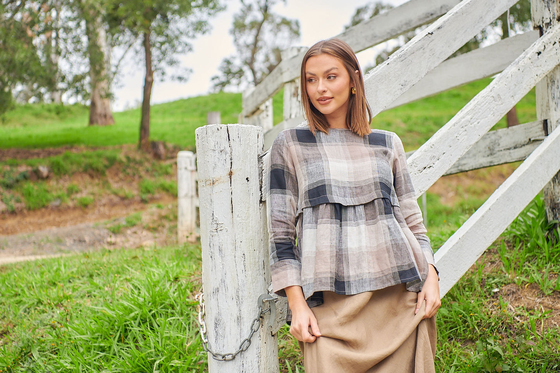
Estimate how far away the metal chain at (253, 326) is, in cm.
157.1
